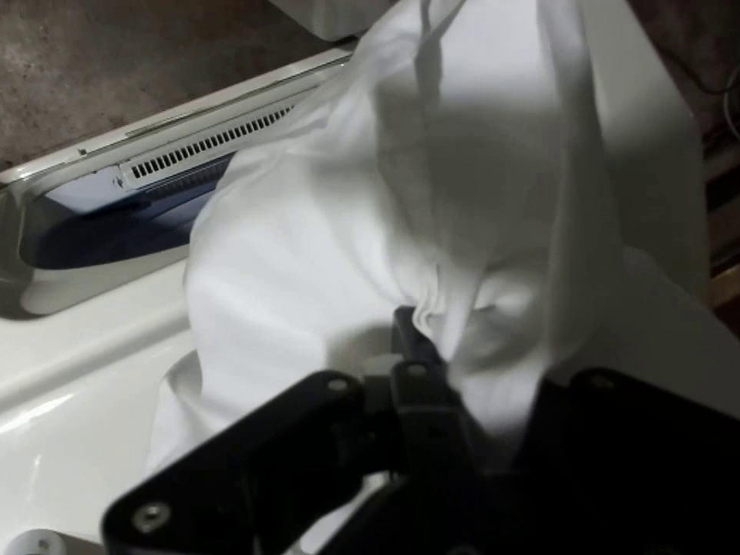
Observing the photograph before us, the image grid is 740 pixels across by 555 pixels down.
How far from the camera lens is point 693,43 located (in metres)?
1.49

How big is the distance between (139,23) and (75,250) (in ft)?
1.73

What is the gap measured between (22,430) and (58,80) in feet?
2.93

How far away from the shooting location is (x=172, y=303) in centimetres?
38.9

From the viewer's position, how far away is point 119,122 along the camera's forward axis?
1086 millimetres

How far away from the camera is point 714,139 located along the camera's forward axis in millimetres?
1611

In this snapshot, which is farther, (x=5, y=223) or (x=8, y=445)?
(x=5, y=223)

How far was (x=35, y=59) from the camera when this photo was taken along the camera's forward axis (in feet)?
3.29

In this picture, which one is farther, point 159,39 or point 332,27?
point 159,39

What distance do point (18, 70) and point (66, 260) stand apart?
50.2cm

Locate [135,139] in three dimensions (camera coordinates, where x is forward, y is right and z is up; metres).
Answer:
(0.743, -0.317, 0.186)

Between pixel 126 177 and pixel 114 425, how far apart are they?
465 mm

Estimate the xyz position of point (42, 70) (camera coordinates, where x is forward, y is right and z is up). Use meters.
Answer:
(1.011, -0.608, 0.384)

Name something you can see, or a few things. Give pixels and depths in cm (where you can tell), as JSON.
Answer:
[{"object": "washing machine", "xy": [87, 455], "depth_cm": 37.1}, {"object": "white fabric", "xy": [280, 263]}, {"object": "floor", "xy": [65, 70], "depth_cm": 102.4}]

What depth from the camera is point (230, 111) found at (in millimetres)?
770

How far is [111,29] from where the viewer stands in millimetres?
1032

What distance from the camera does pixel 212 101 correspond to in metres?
0.78

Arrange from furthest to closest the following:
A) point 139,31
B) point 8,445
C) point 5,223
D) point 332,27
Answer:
point 139,31, point 332,27, point 5,223, point 8,445
